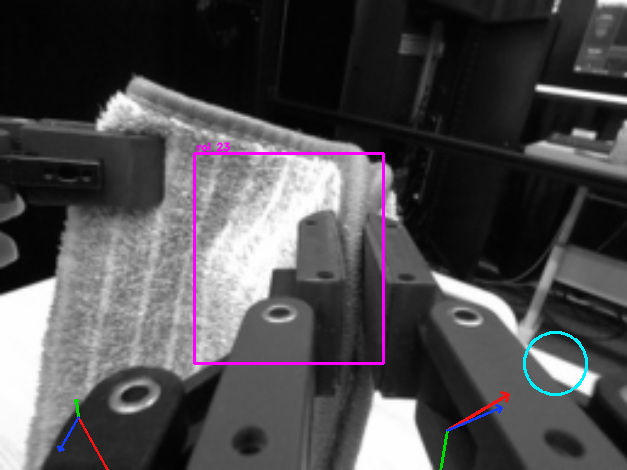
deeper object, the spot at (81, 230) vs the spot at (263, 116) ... spot at (263, 116)
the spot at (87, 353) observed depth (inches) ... 5
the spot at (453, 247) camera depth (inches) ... 72
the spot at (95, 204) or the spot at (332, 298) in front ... spot at (332, 298)
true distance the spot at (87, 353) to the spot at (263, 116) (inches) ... 58
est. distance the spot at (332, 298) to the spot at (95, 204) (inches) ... 4
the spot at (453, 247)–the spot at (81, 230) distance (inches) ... 71
